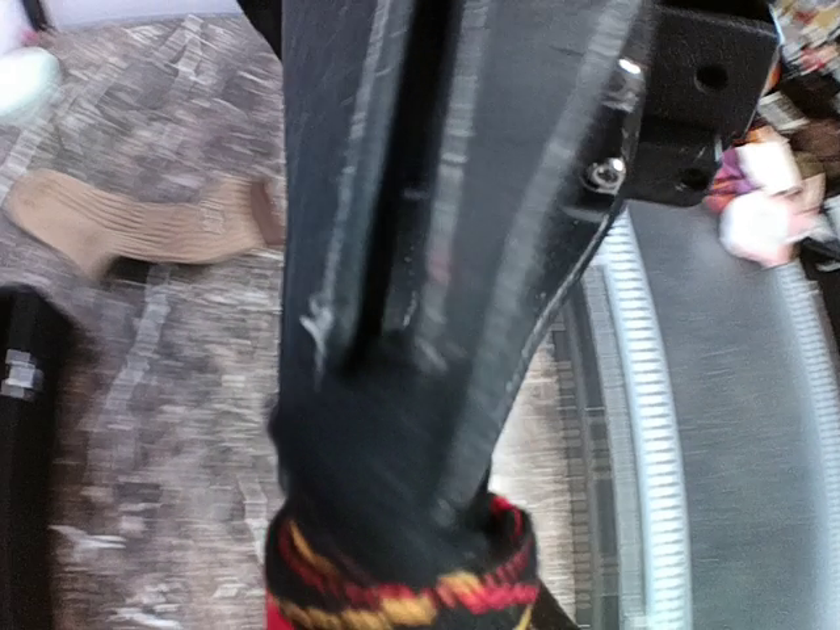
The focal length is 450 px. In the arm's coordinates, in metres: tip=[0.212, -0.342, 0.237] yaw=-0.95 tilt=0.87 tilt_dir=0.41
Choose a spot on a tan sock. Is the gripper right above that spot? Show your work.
Tan sock: pixel (138, 222)
Where the gripper would land: (342, 525)
Error right in the picture ≈ -0.196 m
Error up in the picture ≈ 0.233 m
Picture right, in the arm's axes = (cos(yaw), sin(yaw)) = (cos(-0.95), sin(-0.95)) = (0.582, -0.813)
Picture up, in the arm's axes = (-sin(yaw), cos(yaw)) = (0.813, 0.582)
Move = error right × picture right + error up × picture up = -0.196 × (0.582, -0.813) + 0.233 × (0.813, 0.582) = (0.075, 0.295) m
Target = tip + move = (0.212, -0.342) + (0.075, 0.295) = (0.287, -0.047) m
Distance to move = √(0.075² + 0.295²) = 0.304 m
Lined up (within 0.02 m)? 0.304 ≥ 0.02, so no
